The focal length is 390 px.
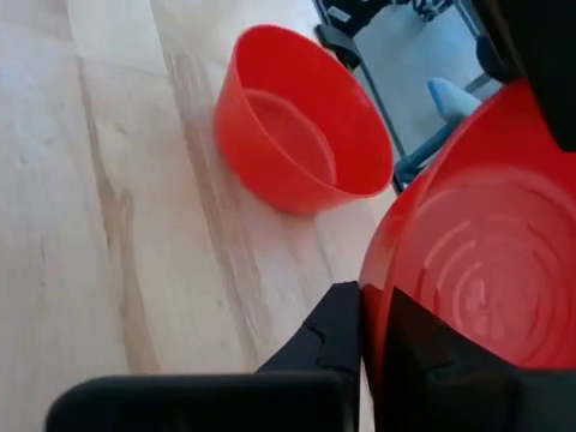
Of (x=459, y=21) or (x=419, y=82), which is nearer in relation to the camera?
(x=419, y=82)

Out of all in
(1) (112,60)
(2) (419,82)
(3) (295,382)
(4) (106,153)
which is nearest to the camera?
(3) (295,382)

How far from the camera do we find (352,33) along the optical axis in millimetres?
632

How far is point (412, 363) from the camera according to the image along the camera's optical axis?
6.2 cm

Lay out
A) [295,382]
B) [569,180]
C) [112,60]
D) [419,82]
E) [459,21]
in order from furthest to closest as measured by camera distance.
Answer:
[459,21] → [419,82] → [112,60] → [569,180] → [295,382]

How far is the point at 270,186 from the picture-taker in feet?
0.680

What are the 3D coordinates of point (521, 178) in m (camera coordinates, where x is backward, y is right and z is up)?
(-0.118, 0.074, 0.012)

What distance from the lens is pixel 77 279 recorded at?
15.1 centimetres

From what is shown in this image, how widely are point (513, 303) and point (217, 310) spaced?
121 mm

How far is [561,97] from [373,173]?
6.92 inches

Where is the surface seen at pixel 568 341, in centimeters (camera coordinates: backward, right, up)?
(-12.6, 9.8, -4.4)

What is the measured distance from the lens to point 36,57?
0.606 feet

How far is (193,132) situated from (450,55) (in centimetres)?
381.4

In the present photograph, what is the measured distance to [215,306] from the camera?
180mm

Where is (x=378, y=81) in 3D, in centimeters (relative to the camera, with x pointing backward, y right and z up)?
(-249.9, 59.4, 88.0)

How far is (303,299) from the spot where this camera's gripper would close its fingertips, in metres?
0.107

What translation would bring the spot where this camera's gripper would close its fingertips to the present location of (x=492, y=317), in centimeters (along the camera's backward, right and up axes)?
(-1.5, 4.9, -1.4)

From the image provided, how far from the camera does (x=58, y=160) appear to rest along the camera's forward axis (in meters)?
0.168

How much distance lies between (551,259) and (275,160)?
0.123 meters

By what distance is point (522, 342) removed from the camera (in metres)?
0.125

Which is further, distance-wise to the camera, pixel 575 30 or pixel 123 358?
pixel 123 358

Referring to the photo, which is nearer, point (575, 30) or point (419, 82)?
point (575, 30)

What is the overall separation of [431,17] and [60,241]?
13.923 ft

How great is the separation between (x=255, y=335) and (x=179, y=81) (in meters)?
0.151

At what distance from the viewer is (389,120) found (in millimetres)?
2312

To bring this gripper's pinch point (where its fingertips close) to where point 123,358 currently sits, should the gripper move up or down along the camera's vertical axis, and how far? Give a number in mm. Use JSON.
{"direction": "down", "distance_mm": 32}

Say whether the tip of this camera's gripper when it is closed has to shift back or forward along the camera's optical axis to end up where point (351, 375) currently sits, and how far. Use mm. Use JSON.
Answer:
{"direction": "back", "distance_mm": 52}
